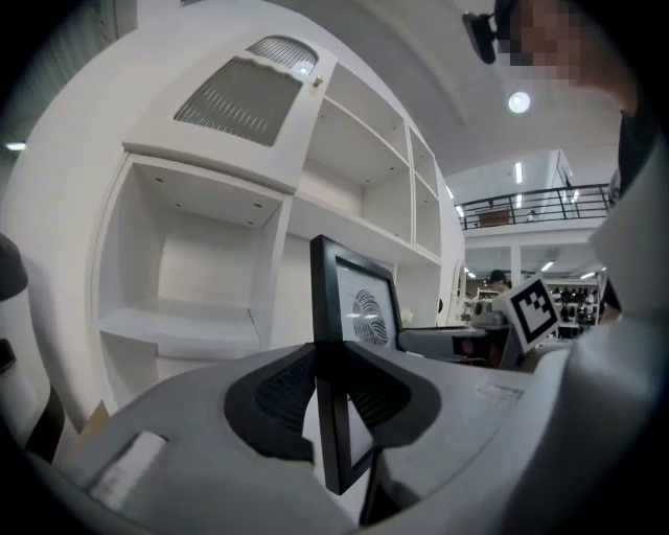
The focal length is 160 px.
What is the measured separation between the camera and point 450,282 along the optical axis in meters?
1.491

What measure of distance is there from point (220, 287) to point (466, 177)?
599.7 centimetres

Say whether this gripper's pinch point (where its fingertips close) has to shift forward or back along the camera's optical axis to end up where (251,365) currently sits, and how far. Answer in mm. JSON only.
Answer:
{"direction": "back", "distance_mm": 39}

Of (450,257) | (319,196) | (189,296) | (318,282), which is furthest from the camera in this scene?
(450,257)

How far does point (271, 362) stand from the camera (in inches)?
3.04

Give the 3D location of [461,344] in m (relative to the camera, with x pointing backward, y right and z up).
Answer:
(-0.124, 0.132, -0.080)

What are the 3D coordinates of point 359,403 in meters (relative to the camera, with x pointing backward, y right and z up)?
(-0.083, 0.018, -0.091)

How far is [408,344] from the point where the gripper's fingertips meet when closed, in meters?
0.105

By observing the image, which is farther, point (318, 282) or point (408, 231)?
point (408, 231)

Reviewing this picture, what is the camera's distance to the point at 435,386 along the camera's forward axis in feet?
0.167

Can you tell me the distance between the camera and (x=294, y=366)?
0.265ft

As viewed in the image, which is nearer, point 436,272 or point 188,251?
point 188,251

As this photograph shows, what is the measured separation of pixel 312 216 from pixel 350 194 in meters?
0.397

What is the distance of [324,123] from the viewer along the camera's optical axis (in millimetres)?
381

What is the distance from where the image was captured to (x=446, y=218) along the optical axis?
1.472 metres

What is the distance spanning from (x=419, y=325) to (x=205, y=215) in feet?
3.035

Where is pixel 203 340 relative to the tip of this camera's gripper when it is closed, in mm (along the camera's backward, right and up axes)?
(-65, -189, -53)

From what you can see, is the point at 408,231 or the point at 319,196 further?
the point at 319,196

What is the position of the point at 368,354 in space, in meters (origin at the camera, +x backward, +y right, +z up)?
(-0.088, 0.023, -0.055)

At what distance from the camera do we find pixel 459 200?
12.143 feet

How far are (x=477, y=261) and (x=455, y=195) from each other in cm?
204.8

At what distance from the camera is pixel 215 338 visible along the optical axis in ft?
0.622

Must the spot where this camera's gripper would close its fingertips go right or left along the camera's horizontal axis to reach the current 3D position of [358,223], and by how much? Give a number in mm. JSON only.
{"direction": "right", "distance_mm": 50}

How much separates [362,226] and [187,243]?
45.5 centimetres

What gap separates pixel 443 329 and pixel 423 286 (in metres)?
0.621

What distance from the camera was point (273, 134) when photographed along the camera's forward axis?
21.7 centimetres

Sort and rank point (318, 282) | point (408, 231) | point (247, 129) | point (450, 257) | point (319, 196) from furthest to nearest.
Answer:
point (450, 257) > point (319, 196) > point (408, 231) > point (247, 129) > point (318, 282)
